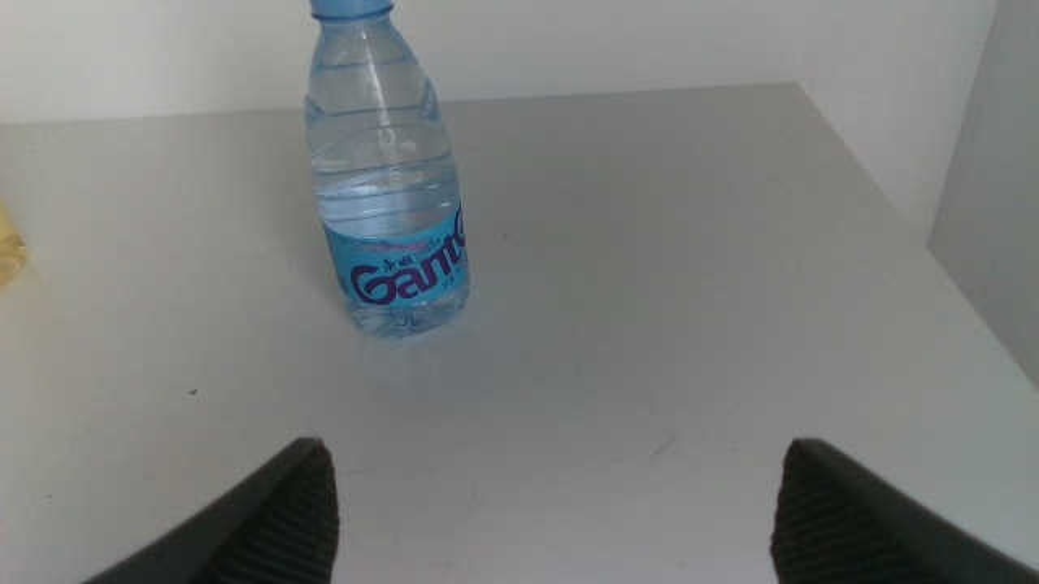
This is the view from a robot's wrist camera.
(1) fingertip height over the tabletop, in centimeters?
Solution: 12.8 cm
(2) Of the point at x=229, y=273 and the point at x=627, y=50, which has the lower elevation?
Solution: the point at x=229, y=273
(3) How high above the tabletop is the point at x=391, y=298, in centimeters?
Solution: 3.4 cm
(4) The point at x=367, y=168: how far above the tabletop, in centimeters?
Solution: 9.2 cm
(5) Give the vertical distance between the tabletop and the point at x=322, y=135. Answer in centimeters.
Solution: 10.4 cm
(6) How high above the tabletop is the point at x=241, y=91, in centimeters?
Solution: 2.2 cm
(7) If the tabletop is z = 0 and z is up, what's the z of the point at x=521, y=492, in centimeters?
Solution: 0.0 cm
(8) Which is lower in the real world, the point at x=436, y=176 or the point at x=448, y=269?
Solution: the point at x=448, y=269
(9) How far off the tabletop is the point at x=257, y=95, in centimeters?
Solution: 1.7 cm
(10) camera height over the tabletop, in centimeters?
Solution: 22.2 cm
